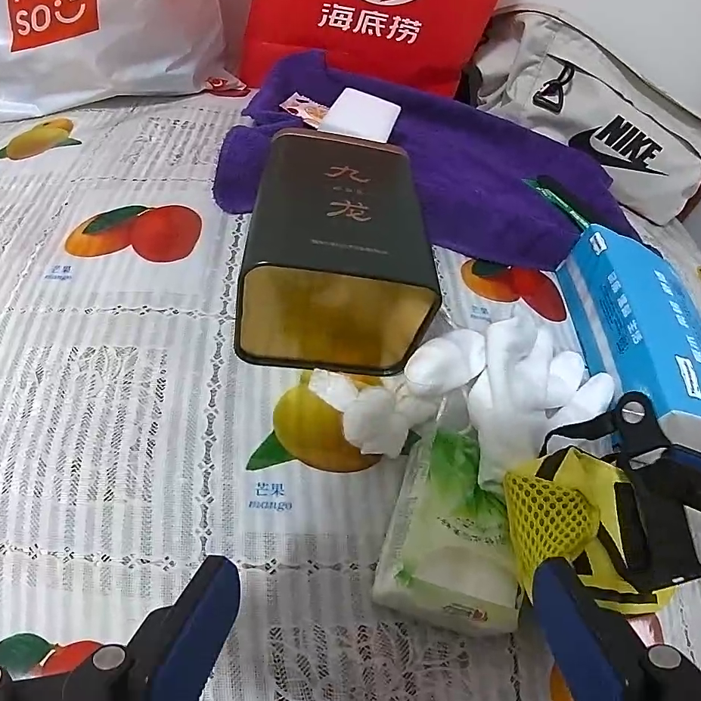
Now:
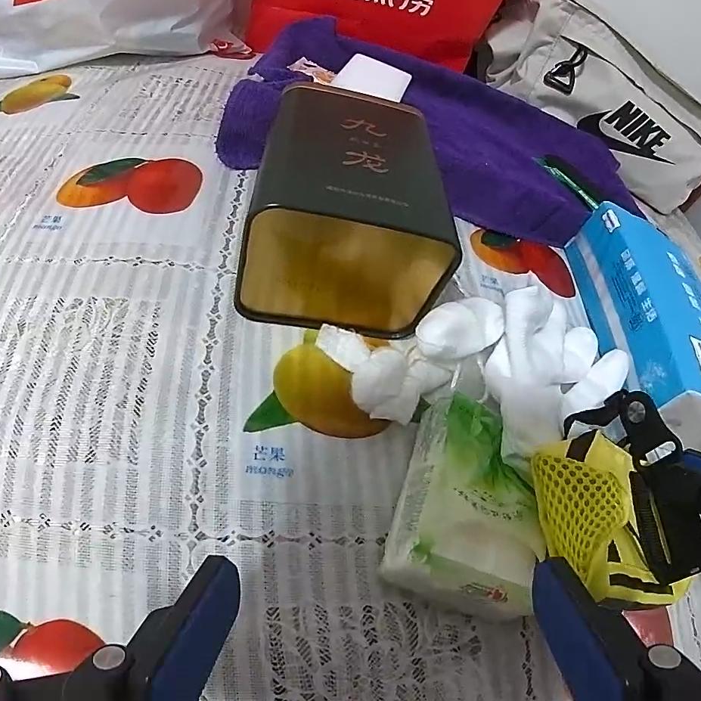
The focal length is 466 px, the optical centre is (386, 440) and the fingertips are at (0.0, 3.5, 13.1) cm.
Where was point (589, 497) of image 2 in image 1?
[554, 515]
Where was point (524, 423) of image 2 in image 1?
[500, 452]
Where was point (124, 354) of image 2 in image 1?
[135, 399]
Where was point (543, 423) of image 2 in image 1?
[518, 450]
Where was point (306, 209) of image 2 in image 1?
[292, 265]
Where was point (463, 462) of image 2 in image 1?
[446, 491]
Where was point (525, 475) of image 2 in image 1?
[503, 499]
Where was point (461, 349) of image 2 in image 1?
[447, 384]
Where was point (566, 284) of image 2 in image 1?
[557, 308]
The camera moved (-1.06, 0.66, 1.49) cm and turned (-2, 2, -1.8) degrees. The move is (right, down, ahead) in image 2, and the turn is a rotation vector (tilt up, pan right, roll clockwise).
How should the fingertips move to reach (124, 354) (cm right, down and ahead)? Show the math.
In image 1: (135, 399)
Lens distortion: too large to triangulate
Depth ≈ 15.9 cm
Right of the camera ≈ -10.2 cm
Down from the camera ≈ -3.4 cm
Offset = (right, down, depth) - fingertips = (-10.2, -3.4, 15.9) - (0.0, 3.5, 13.1) = (-10.2, -6.9, 2.8) cm
Between the fingers? no
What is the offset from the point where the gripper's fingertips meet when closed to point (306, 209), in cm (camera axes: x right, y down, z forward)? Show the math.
In image 1: (292, 265)
Lens distortion: too large to triangulate
Depth ≈ 13.9 cm
Right of the camera ≈ -2.6 cm
Down from the camera ≈ -7.7 cm
Offset = (right, down, depth) - fingertips = (-2.6, -7.7, 13.9) - (0.0, 3.5, 13.1) = (-2.6, -11.2, 0.8) cm
Between the fingers? no
